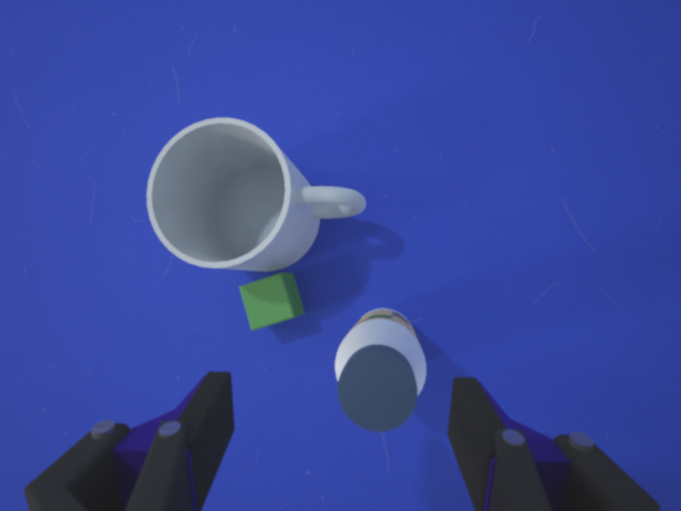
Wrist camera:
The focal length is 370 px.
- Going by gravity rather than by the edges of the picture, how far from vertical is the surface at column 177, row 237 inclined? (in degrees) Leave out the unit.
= 0
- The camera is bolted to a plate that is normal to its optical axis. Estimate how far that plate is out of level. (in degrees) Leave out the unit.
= 9
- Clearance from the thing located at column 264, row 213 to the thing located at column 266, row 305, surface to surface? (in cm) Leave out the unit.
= 0.6
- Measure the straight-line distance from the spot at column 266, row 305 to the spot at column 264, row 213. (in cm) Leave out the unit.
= 7.2
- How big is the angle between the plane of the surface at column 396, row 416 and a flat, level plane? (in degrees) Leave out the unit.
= 0
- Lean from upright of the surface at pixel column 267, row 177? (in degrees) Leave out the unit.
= 90
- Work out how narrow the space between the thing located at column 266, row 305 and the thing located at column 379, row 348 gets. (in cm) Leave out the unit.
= 3.7
